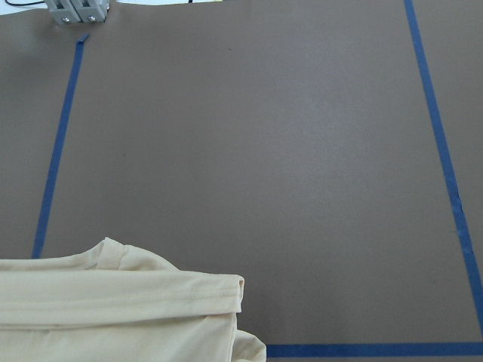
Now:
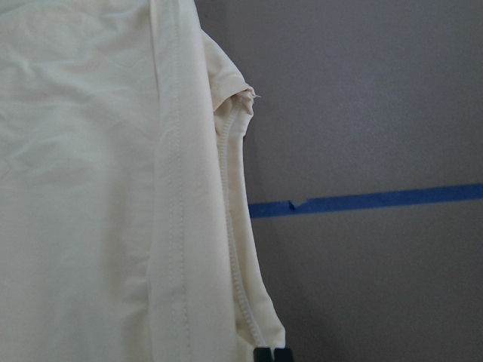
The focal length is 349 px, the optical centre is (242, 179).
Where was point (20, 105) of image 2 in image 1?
out of view
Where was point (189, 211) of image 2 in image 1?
out of view
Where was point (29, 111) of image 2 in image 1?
out of view
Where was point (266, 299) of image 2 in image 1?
out of view
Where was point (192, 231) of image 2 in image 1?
out of view
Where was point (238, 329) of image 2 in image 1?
out of view
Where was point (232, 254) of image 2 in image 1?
out of view
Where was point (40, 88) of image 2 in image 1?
out of view
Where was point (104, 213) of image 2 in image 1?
out of view
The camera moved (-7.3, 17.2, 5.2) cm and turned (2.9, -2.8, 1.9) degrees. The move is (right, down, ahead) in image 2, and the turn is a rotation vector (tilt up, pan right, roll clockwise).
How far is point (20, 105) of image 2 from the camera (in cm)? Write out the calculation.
Same point in image 1: out of view, so can't triangulate
Estimated depth ≈ 28.9 cm
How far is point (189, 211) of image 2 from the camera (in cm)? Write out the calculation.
Same point in image 1: out of view, so can't triangulate
Estimated depth ≈ 20.9 cm
